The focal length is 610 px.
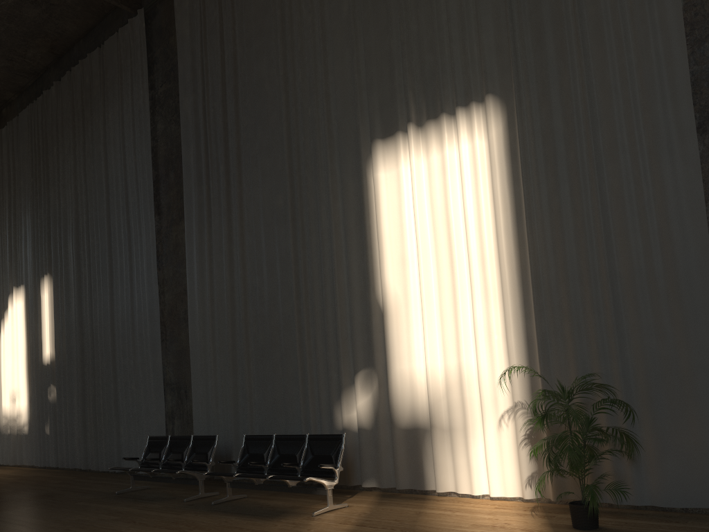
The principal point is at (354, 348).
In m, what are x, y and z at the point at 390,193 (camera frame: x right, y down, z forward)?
(0.45, -1.92, 7.57)

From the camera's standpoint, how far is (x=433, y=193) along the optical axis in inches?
281

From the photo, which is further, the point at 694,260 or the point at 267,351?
the point at 267,351

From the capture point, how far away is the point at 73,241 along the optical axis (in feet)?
42.3

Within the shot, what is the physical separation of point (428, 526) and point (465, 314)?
242 centimetres

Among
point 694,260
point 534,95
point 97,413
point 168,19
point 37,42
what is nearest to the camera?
point 694,260

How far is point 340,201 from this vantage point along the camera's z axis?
8177 mm

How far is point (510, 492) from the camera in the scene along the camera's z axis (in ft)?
21.2

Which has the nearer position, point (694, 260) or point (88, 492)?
point (694, 260)

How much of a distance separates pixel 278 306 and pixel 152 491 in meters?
3.45

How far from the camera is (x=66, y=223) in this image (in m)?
13.3

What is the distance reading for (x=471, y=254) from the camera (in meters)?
6.78

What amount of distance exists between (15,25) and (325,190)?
915 cm

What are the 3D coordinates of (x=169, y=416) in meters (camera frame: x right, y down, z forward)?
(-3.33, 1.23, 10.94)

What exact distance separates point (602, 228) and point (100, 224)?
9.96 m

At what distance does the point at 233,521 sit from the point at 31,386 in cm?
1014

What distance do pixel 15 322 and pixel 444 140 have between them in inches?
486

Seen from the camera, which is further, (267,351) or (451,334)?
(267,351)

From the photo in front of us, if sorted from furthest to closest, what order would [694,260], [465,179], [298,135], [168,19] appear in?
[168,19], [298,135], [465,179], [694,260]

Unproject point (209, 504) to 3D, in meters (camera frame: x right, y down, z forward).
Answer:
(-1.85, 1.99, 7.76)

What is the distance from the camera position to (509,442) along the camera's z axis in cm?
651

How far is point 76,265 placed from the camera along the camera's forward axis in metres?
12.8

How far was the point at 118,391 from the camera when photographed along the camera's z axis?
1180 cm
